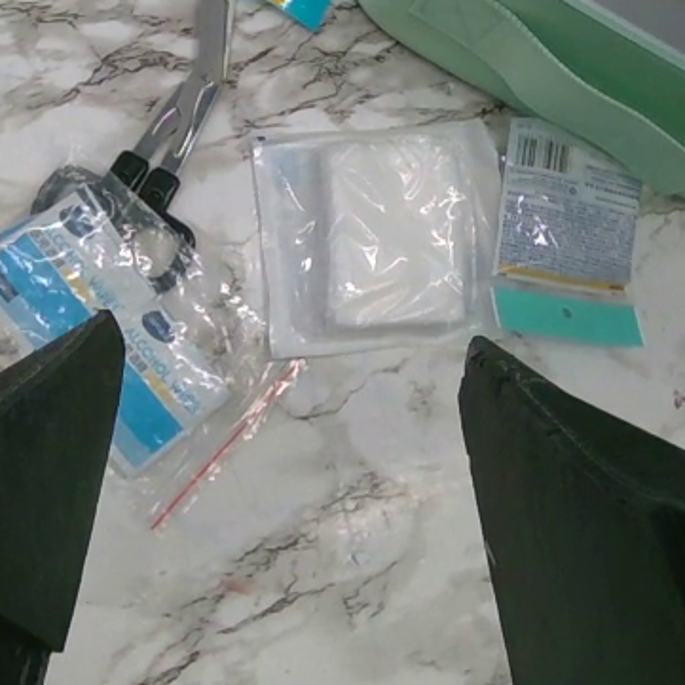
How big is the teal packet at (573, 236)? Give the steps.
Real size ~ 8.7 cm
Edge pixels: (564, 338), (582, 144)
Size in the image = sqrt((582 - 564)**2 + (338 - 144)**2) = 195 px
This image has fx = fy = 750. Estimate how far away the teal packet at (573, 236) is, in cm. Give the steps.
Distance from the camera = focal length * real size / size in the image = 750 * 8.7 / 195 = 33.5 cm
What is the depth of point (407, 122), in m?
0.334
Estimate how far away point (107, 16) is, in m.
0.307
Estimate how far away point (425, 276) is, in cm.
30.5
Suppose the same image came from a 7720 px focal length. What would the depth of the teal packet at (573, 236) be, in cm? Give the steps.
Distance from the camera = focal length * real size / size in the image = 7720 * 8.7 / 195 = 344.4 cm
